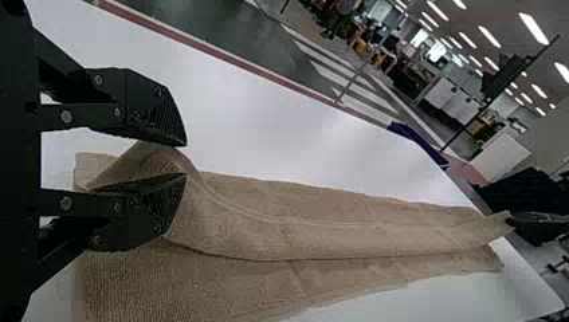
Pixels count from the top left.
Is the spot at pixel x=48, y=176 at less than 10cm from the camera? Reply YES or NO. NO.
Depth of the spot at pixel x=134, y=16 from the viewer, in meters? The camera is 2.541m from the spot at pixel x=134, y=16.
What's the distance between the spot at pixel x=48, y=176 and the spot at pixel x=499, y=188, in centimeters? Somewhere around 506.2cm.
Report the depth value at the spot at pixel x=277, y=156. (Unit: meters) About 0.464m from the camera.
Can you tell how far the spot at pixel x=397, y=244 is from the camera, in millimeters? The spot at pixel x=397, y=244 sits about 431mm away.
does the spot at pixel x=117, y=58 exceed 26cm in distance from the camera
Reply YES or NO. YES.
